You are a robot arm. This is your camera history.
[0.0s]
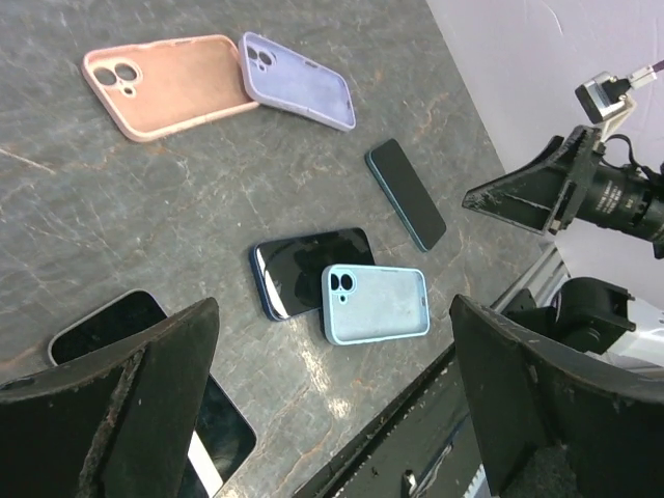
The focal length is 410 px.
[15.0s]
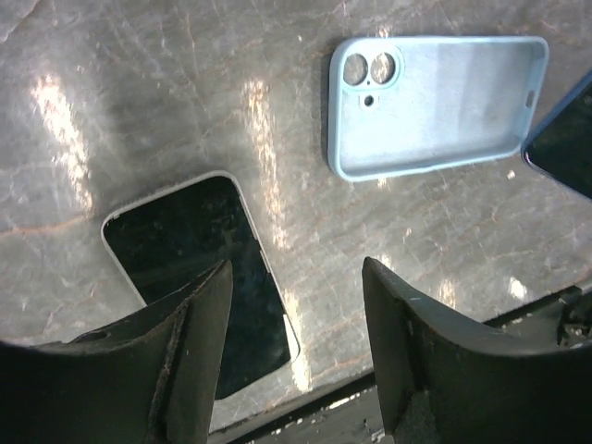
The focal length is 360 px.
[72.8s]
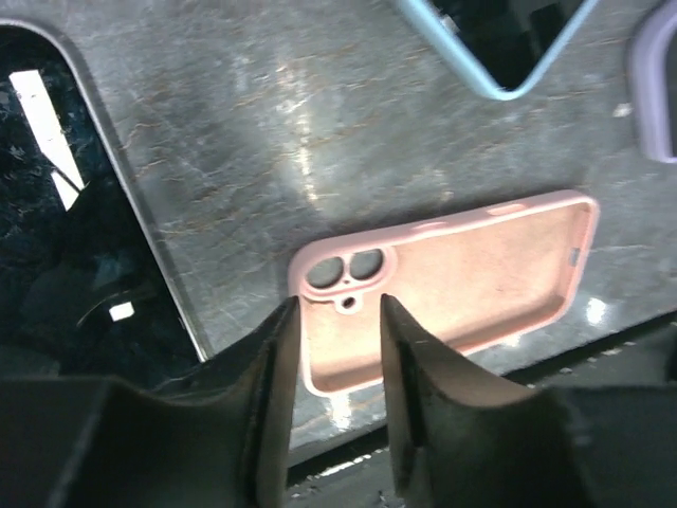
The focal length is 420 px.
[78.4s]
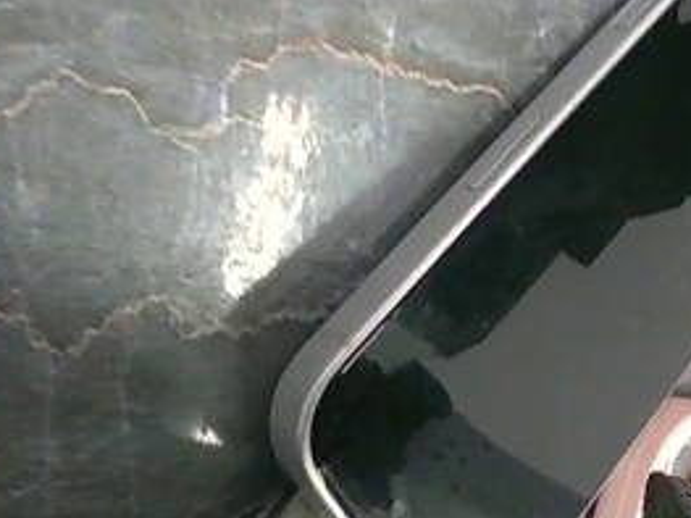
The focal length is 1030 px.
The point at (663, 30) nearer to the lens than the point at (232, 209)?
no
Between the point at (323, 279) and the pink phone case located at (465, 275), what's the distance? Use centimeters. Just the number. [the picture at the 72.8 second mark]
7.3
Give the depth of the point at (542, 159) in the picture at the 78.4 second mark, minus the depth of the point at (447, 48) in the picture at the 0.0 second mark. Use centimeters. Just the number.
-60.4
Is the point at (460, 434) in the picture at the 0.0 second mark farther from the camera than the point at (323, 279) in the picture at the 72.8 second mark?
yes
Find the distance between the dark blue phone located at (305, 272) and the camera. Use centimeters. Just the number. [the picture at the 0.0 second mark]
38.2
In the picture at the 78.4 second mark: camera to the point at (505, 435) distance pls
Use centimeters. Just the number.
16.5
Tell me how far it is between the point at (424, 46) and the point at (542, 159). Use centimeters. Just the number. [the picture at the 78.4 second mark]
2.4
